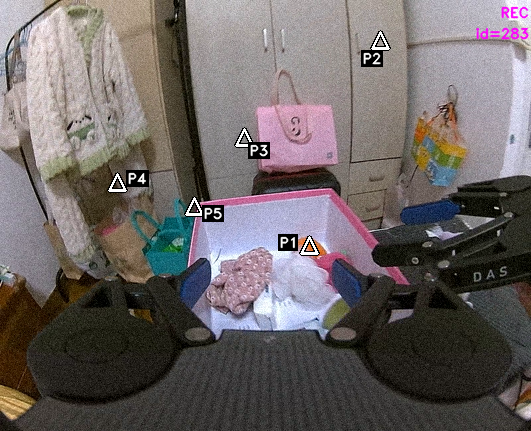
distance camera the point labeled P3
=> Around 103.7 centimetres.
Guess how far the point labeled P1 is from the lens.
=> It's about 36.0 centimetres away.
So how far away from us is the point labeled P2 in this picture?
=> Approximately 89.8 centimetres.
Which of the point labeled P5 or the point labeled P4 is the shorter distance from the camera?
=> The point labeled P4.
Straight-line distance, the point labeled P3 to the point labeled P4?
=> Around 62.7 centimetres, point to point.
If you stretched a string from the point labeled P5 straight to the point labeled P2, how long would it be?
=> That's roughly 132.0 centimetres.
